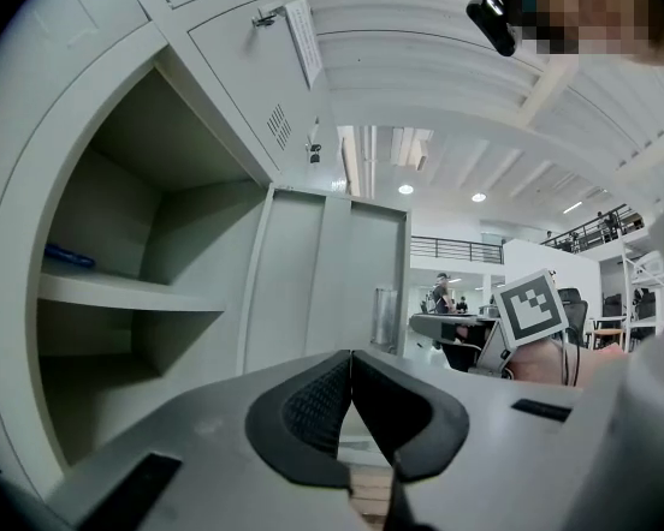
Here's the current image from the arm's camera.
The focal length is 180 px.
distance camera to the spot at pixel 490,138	105.2cm
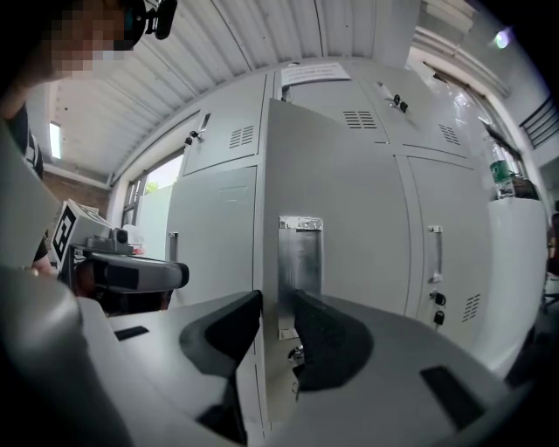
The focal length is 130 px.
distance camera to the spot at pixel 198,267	26.5cm
